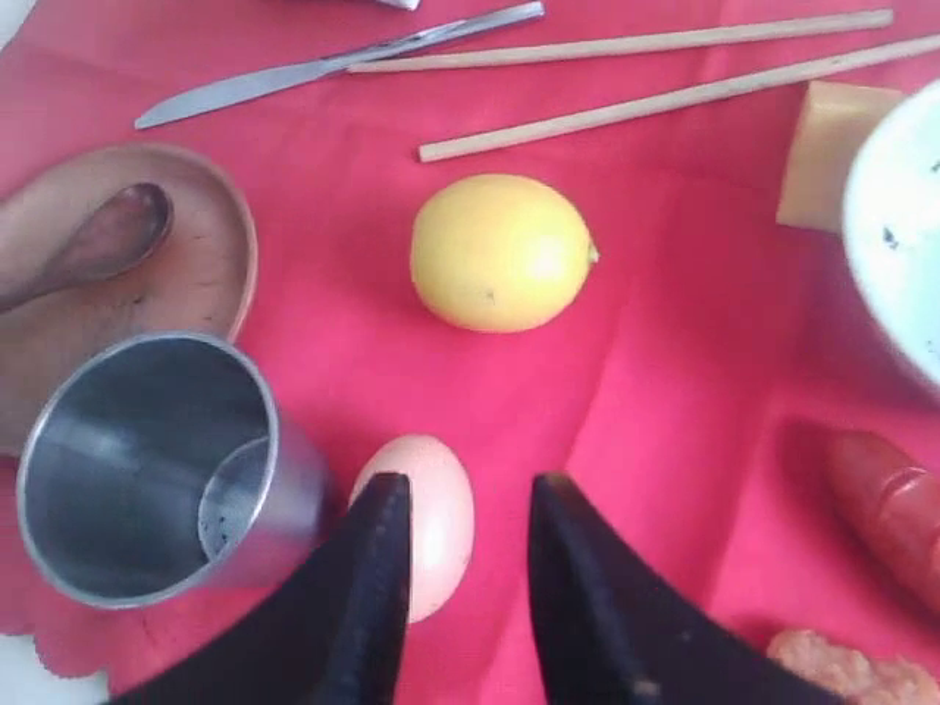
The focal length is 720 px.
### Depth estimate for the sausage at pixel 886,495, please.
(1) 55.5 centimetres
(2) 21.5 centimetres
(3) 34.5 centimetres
2

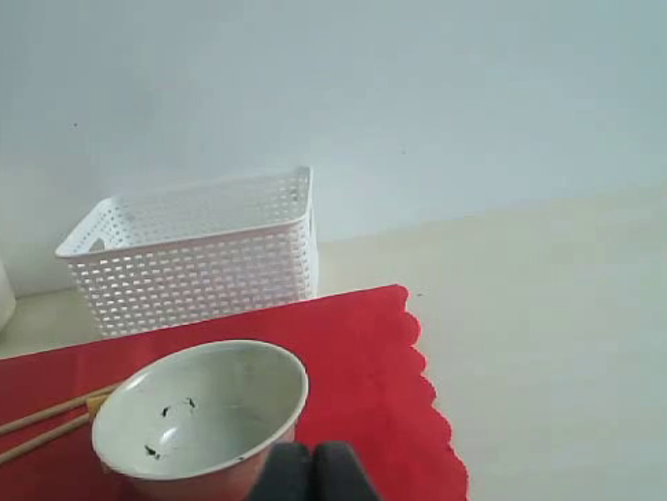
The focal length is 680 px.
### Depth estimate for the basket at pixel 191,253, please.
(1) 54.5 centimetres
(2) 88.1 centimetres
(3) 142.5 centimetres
1

